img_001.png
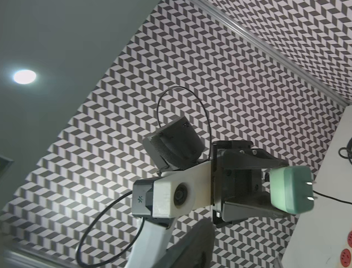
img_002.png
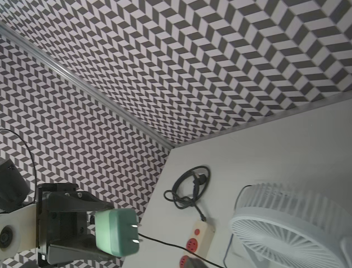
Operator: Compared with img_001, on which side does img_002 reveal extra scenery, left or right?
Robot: right
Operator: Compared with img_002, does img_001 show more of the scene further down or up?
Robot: down
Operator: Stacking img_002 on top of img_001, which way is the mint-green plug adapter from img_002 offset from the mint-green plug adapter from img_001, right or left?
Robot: left
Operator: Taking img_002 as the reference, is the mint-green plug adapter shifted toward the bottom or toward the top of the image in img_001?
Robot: toward the top
